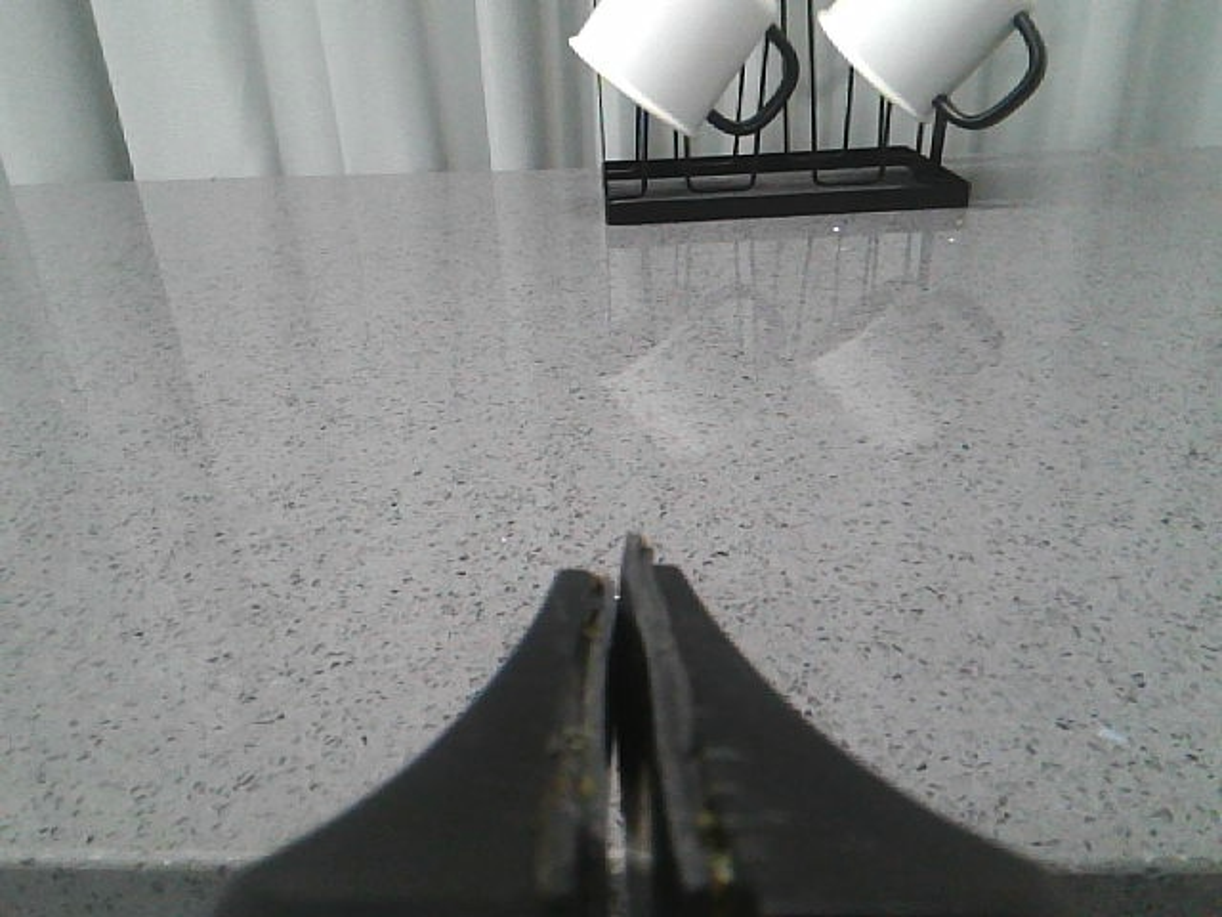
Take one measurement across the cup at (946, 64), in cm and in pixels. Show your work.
True size ≈ 10.4 cm
Edge pixels: (852, 64), (1045, 64)
Apparent size = 1045 - 852 = 193 px
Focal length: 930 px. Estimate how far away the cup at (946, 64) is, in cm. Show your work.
Distance = focal length * true size / apparent size = 930 * 10.4 / 193 = 50.1 cm
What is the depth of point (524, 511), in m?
0.29
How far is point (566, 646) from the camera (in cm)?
9.6
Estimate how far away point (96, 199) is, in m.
0.72
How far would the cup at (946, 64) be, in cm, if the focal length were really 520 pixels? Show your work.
Distance = focal length * true size / apparent size = 520 * 10.4 / 193 = 28.0 cm
